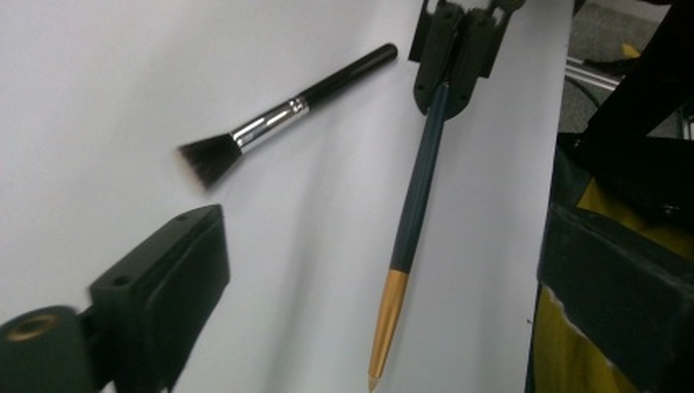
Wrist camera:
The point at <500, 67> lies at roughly 24 centimetres from the camera.
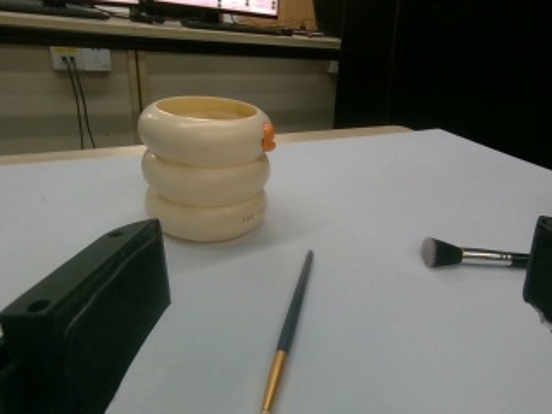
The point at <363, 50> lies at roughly 145 centimetres from the camera.
